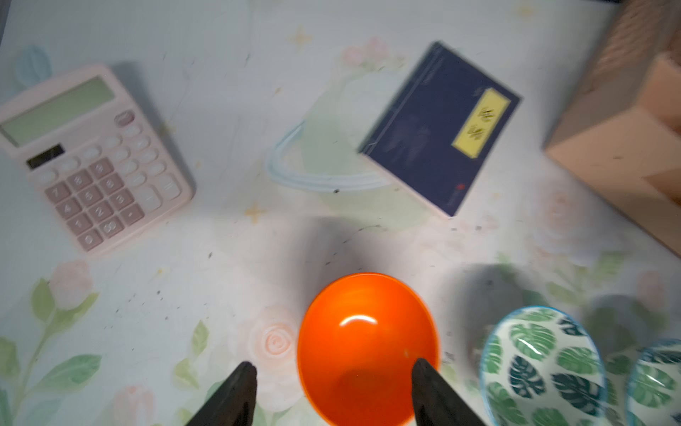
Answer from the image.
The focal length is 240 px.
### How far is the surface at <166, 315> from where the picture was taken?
244 mm

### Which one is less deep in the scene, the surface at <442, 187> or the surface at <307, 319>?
the surface at <307, 319>

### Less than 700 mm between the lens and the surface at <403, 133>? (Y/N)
Y

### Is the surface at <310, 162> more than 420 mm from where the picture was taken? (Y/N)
N

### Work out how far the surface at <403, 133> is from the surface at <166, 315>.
321 mm

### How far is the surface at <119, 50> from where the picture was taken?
276 mm

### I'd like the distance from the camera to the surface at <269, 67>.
295 mm

